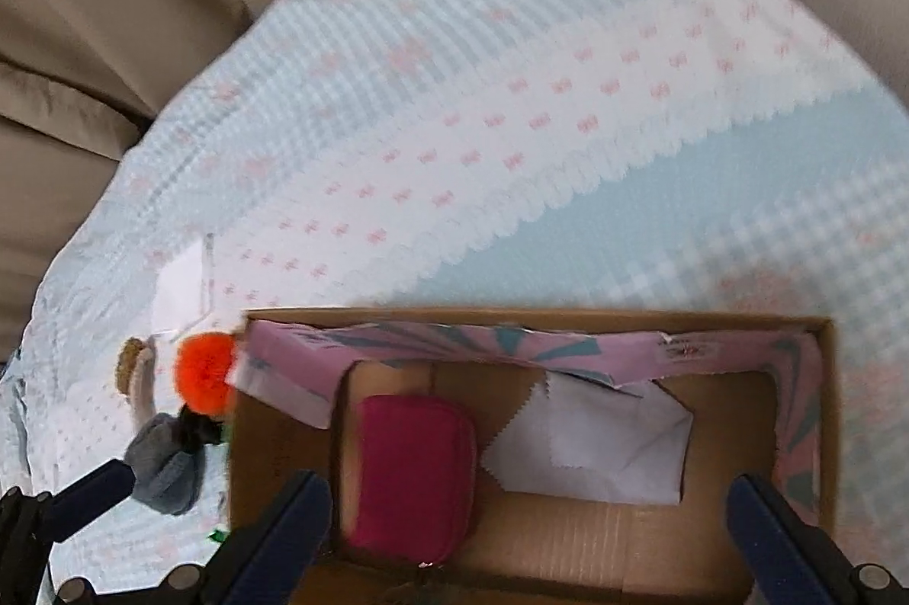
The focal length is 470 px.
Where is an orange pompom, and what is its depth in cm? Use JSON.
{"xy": [207, 372], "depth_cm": 32.3}
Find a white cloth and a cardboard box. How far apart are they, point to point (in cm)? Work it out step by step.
White cloth: at (594, 451), depth ≈ 25.9 cm
Cardboard box: at (827, 432), depth ≈ 14.7 cm
Gap in the image plane ≈ 7.9 cm
Depth gap = 25.9 − 14.7 = 11.2 cm
Distance = √(gap in the image plane² + depth gap²) = √(7.9² + 11.2²) = 13.7 cm
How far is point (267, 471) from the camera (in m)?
0.258
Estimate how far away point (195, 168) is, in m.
0.457
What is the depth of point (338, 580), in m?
0.251
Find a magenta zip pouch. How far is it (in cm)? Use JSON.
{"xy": [415, 478], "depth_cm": 25.3}
